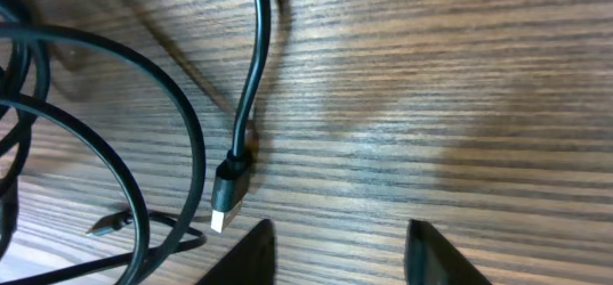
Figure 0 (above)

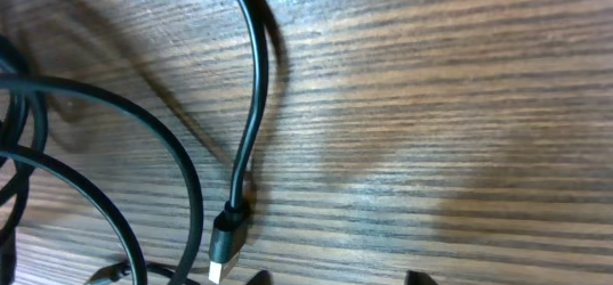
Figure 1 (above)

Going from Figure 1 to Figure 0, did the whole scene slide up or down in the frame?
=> up
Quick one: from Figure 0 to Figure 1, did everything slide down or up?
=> down
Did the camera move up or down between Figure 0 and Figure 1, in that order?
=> up
